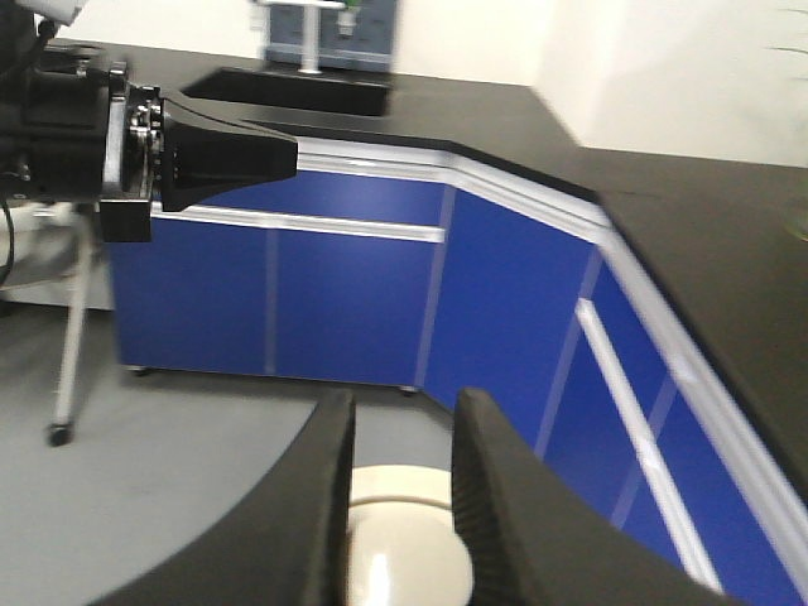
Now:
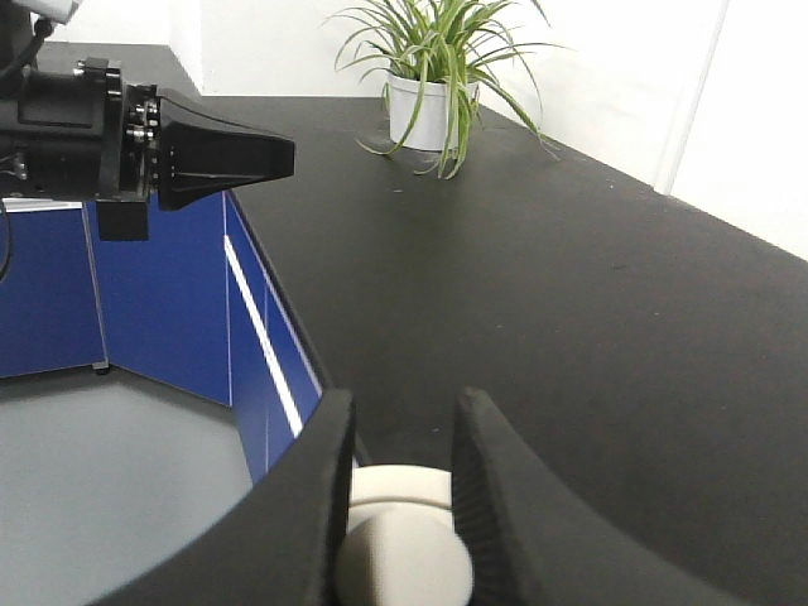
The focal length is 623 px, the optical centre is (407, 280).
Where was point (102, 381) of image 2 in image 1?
[405, 404]
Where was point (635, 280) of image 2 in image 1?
out of view
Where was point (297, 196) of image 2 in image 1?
[730, 285]
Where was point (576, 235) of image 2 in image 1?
out of view
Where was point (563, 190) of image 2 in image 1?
out of view
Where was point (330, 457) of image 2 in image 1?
on the gripper
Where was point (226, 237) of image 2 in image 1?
[586, 302]
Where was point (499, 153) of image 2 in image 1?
out of view
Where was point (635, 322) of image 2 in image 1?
out of view
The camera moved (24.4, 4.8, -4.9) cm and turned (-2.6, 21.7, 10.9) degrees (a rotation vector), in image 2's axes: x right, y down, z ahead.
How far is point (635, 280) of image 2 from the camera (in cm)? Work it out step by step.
Match in image 1: out of view, so can't triangulate
Estimated depth ≈ 79.7 cm
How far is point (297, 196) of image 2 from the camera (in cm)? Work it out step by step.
Match in image 1: (730, 285)
Lens distortion: small
Without the rotation = (730, 285) rotated by (2.6, -21.7, -10.9) degrees = (464, 224)
Shift in x = 464 - 297 = 167 px
Pixels from centre = 464 - 407 = 57 px
Depth = (focal length · move right - pixels from centre · move ahead) / shift = (623 · 24.4 - 57 · (-4.9)) / 167 = (15201.2 - (-279.3)) / 167 = 15480.5 / 167 = 92.7 cm
